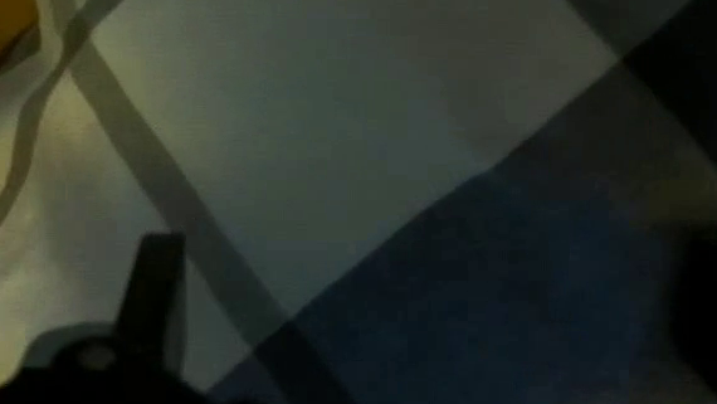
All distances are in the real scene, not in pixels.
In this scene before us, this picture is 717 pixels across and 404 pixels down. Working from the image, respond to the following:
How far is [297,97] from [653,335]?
76 millimetres

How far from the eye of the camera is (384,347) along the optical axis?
0.565 feet

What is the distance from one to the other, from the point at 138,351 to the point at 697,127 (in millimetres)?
98

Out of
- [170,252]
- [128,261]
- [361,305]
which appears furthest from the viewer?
[128,261]

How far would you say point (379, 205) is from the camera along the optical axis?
0.562 ft

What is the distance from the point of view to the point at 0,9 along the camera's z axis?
0.986 meters

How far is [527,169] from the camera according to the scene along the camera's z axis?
6.45 inches

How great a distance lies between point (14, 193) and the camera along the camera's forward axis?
0.222 metres

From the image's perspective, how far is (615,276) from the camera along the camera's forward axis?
162 millimetres

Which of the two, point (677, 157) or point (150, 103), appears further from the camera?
point (150, 103)

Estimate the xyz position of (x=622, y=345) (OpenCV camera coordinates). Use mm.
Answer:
(44, 24, 162)

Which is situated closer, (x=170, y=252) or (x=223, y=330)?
(x=170, y=252)

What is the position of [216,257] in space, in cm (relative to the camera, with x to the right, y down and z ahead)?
(-2.8, 1.1, 18.2)

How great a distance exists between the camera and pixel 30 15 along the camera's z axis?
97.8cm

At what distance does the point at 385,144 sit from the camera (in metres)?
0.171

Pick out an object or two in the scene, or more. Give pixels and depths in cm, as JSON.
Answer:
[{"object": "checked blanket", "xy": [323, 44], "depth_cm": 17.6}]
